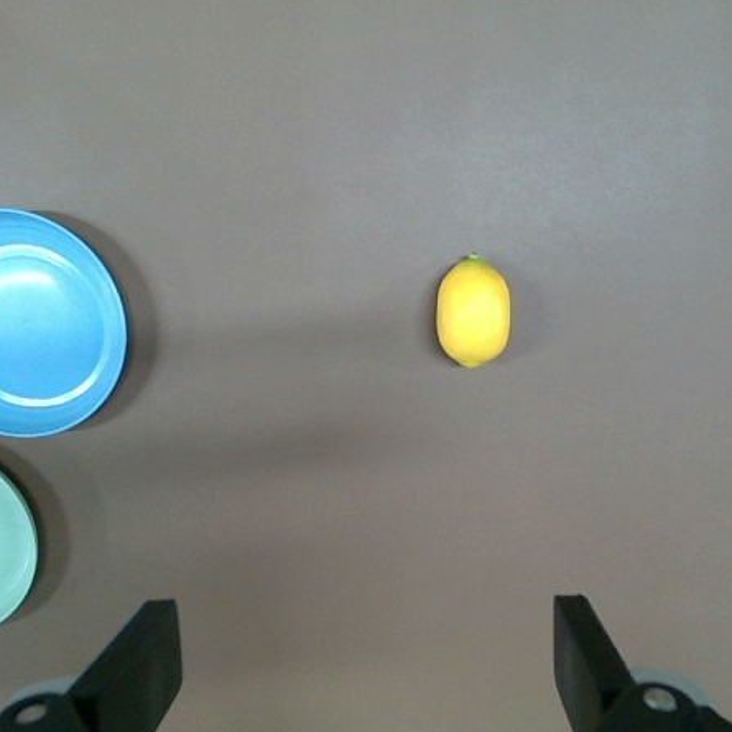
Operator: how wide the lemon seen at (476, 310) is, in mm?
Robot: 60 millimetres wide.
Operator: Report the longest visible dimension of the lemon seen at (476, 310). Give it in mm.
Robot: around 92 millimetres
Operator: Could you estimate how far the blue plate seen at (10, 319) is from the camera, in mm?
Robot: The camera is 553 millimetres from the blue plate seen at (10, 319).
